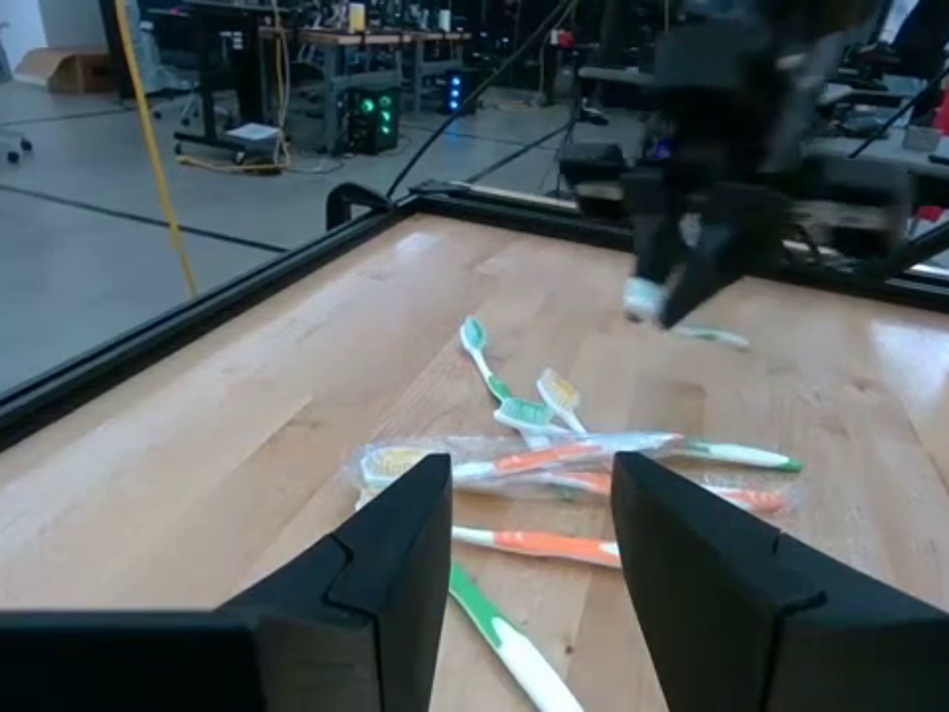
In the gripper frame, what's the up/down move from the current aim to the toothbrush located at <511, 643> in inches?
5.2 in down.
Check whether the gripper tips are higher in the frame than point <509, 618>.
Yes.
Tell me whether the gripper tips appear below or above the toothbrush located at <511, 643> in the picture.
Above.
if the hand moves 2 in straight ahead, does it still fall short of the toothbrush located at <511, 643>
Yes.
